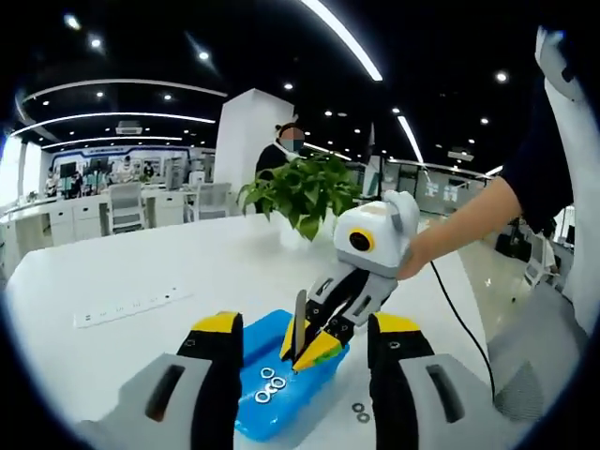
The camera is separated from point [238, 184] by 121.8in.
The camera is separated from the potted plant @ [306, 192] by 21.2in.
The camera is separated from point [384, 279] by 7.4in.
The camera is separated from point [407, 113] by 131.7in.
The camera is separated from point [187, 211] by 93.7in.
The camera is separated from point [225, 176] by 130.7in.
